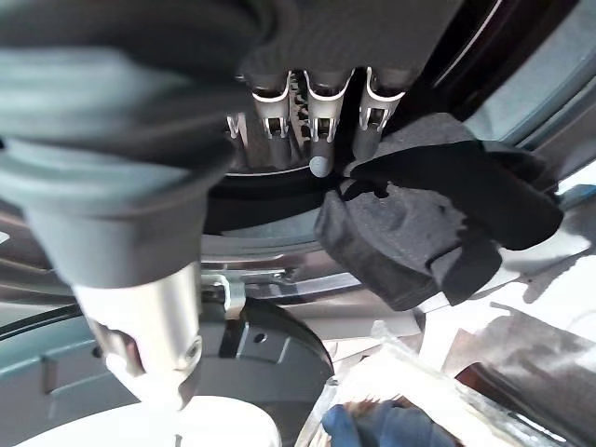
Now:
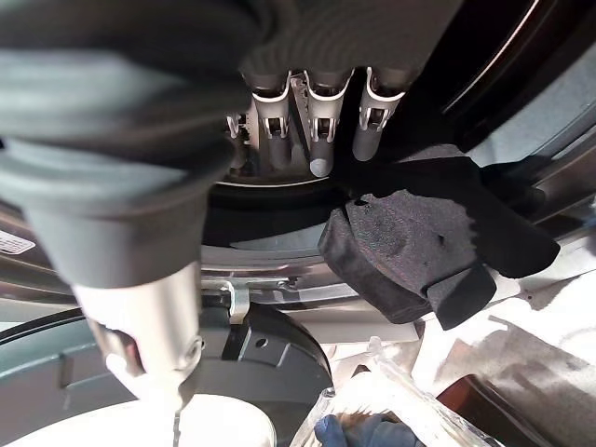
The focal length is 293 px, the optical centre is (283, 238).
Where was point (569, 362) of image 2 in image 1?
[575, 343]
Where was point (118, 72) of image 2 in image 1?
on the gripper
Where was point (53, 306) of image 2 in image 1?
[30, 307]
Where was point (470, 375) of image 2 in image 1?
[476, 364]
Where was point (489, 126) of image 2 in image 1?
[482, 96]
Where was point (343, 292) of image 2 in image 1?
[341, 283]
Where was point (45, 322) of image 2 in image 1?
[26, 323]
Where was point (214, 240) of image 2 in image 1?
[207, 230]
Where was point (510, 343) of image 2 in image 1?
[514, 328]
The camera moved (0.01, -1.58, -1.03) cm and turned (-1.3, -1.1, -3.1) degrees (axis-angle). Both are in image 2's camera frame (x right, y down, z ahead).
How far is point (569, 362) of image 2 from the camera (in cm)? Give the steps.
Match in image 1: (575, 343)
Lens distortion: small
Corrected for the turn = (575, 343) rotated by (1.3, 1.1, 3.1) degrees = (578, 353)
Shift in x = 578 − 569 = 9 px, too small to triangulate
Depth ≈ 38.1 cm
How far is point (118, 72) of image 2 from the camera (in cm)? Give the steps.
Match in image 1: it moves with the camera, so can't triangulate
Depth ≈ 4.3 cm
